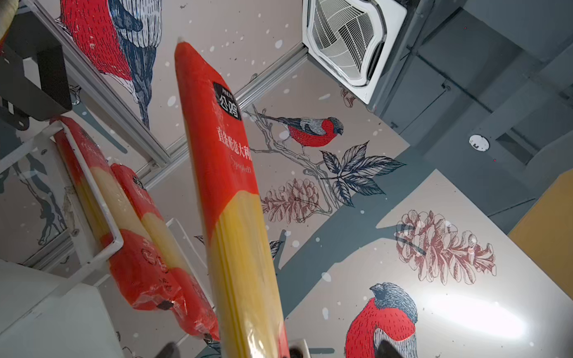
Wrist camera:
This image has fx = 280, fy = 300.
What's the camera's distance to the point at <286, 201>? 28.7 inches
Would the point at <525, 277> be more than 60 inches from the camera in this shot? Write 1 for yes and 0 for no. 0
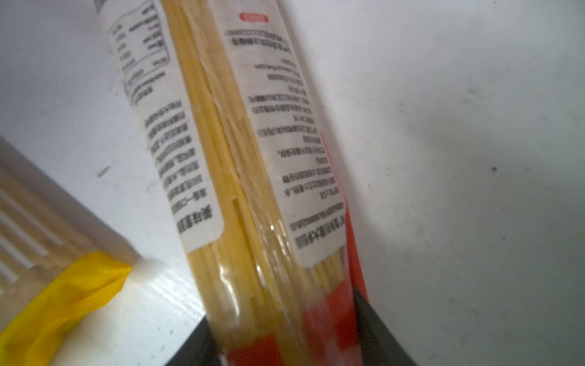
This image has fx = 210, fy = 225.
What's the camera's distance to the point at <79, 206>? 4.3 inches
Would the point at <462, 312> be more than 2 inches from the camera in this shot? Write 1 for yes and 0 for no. 1
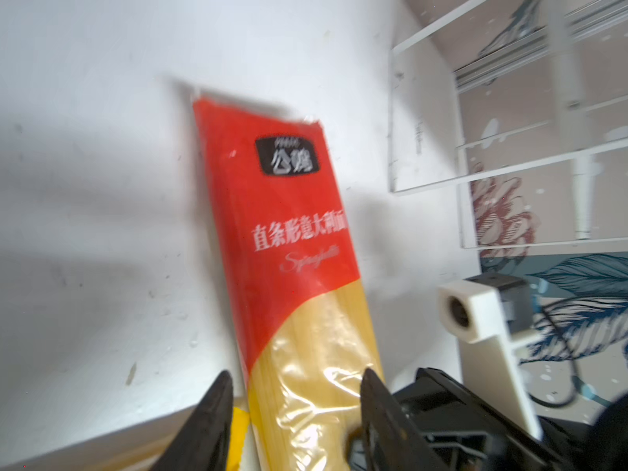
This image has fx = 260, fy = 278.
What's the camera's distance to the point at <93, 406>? 3.9 inches
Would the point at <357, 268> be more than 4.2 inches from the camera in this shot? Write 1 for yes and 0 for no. 1
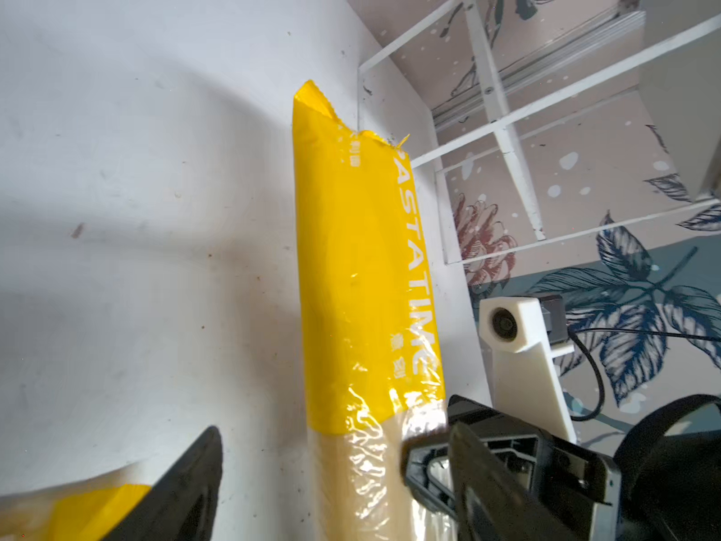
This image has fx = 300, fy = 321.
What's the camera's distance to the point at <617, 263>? 24.3 inches
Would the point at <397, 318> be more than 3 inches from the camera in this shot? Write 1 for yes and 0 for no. 1
